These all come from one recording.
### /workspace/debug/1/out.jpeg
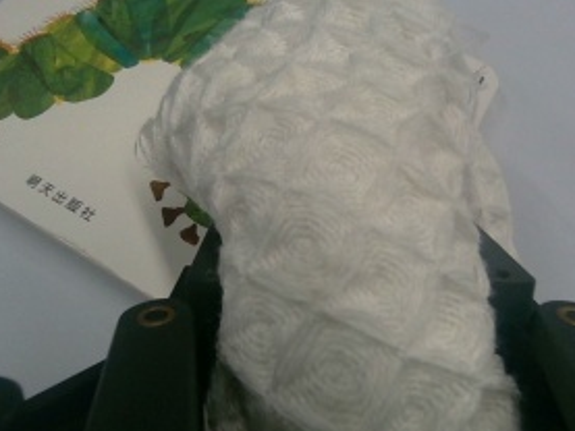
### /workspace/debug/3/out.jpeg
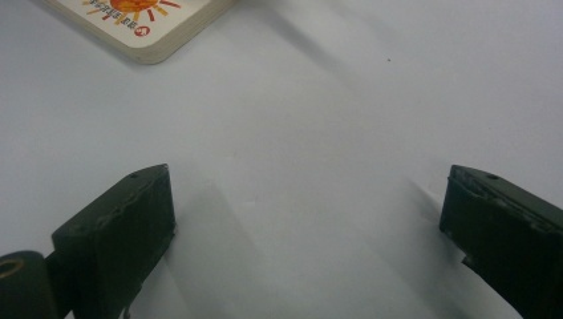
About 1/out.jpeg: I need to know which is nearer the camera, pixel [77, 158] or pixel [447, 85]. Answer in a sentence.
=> Between pixel [447, 85] and pixel [77, 158], the nearer to the camera turns out to be pixel [447, 85].
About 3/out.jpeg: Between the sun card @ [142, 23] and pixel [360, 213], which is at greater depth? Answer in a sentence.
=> Between the sun card @ [142, 23] and pixel [360, 213], the greater distance from the camera belongs to the sun card @ [142, 23].
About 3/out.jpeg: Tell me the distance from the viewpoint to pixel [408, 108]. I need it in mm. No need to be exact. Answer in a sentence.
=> The distance from the camera to pixel [408, 108] is 121 mm.
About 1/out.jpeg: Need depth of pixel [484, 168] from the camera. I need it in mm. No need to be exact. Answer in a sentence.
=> Pixel [484, 168] is at a depth of 94 mm.
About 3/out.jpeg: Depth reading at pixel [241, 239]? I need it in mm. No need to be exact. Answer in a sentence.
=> Seen from the camera, pixel [241, 239] lies at a depth of 96 mm.
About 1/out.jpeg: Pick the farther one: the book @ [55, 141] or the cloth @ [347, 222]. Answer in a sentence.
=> Seen from the camera, of the book @ [55, 141] and the cloth @ [347, 222] the further one is the book.
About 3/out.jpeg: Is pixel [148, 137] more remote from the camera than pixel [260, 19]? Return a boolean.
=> False
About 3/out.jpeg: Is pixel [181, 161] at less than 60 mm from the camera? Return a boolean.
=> False
